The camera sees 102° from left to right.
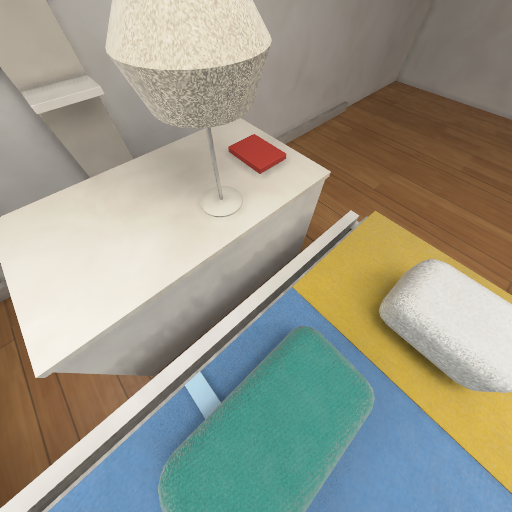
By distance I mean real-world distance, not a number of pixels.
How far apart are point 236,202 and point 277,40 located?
1616mm

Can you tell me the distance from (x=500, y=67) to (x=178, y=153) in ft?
13.393

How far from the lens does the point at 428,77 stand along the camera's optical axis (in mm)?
3001

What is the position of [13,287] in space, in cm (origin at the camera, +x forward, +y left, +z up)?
(67.5, 79.5, -10.3)

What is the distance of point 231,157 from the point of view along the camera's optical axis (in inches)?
40.93

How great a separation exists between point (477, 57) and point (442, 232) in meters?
2.753

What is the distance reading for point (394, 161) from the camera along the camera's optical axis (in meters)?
2.210

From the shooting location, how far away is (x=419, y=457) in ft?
1.913

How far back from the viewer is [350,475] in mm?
564

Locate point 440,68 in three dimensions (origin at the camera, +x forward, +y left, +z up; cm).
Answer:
(286.8, -257.0, 261.2)

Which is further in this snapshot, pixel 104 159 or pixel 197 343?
pixel 104 159

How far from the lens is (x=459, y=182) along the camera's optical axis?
2.040 m

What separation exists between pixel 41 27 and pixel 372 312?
1677mm

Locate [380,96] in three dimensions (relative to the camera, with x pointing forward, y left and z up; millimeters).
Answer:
(3000, -1814, 2324)

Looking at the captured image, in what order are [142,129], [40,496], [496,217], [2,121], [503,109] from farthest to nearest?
1. [503,109]
2. [496,217]
3. [142,129]
4. [2,121]
5. [40,496]

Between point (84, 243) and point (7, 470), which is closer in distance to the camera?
point (84, 243)

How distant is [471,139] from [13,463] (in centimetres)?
463.5

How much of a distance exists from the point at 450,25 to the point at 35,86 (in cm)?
439.8

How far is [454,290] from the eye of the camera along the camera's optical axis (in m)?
0.622

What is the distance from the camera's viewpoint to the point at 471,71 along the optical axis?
105.77 inches

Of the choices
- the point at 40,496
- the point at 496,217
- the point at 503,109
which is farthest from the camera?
the point at 503,109

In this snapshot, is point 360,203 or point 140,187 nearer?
point 140,187

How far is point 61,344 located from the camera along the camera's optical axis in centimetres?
58.6
